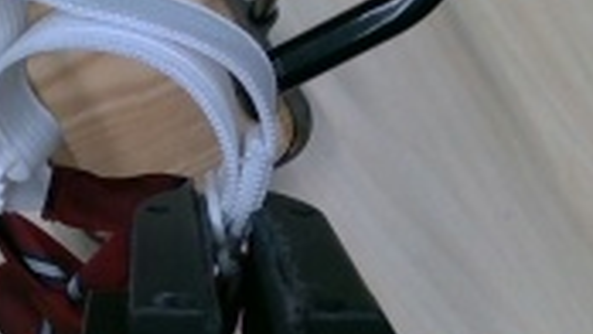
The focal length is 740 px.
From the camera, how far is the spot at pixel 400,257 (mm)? 325 millimetres
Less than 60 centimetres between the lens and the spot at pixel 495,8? yes
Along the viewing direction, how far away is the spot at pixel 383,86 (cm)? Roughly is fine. 33 centimetres
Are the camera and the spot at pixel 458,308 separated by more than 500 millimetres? no
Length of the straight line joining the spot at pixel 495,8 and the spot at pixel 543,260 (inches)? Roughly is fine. 4 inches
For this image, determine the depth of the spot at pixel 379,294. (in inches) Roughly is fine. 13 inches
